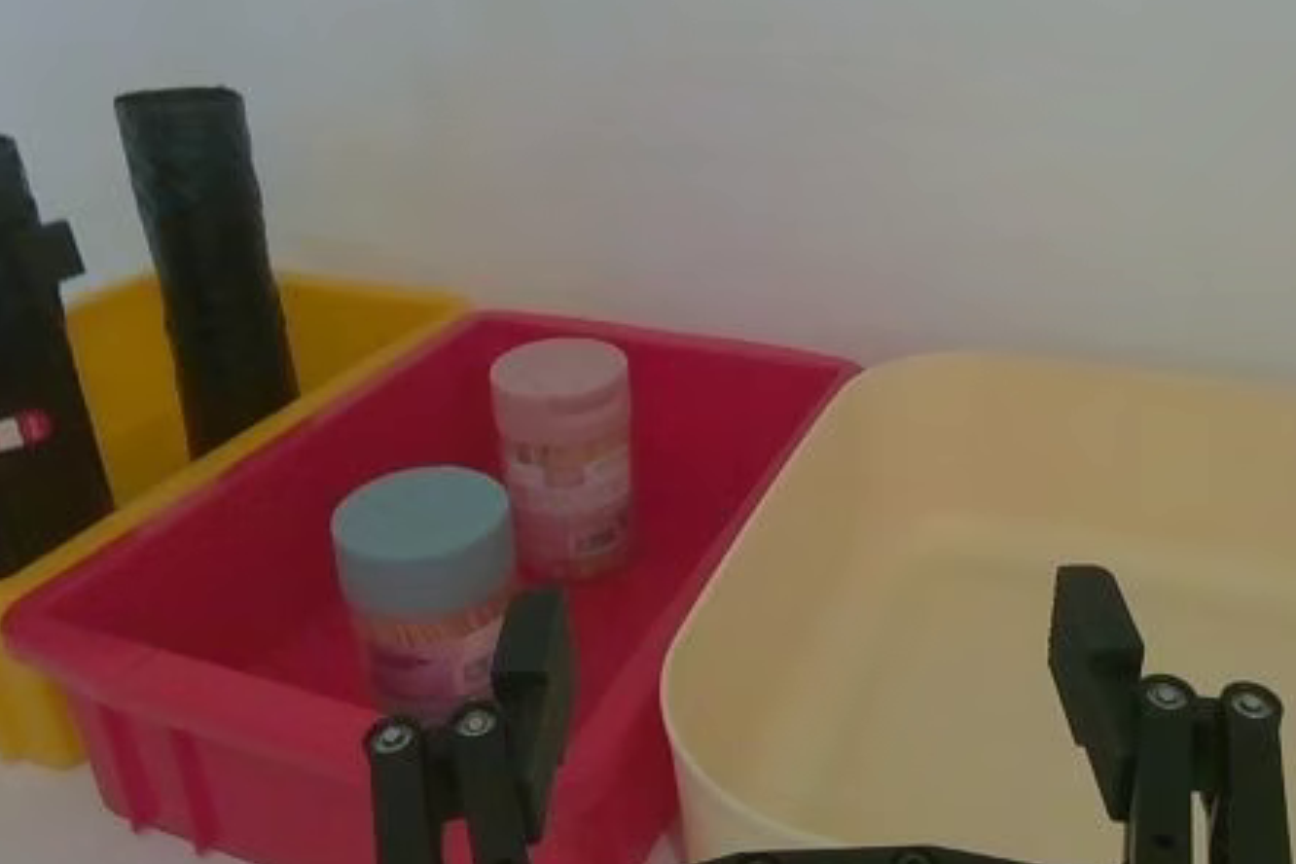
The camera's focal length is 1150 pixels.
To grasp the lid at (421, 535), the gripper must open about 2 in.
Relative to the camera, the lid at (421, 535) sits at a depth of 12 in.
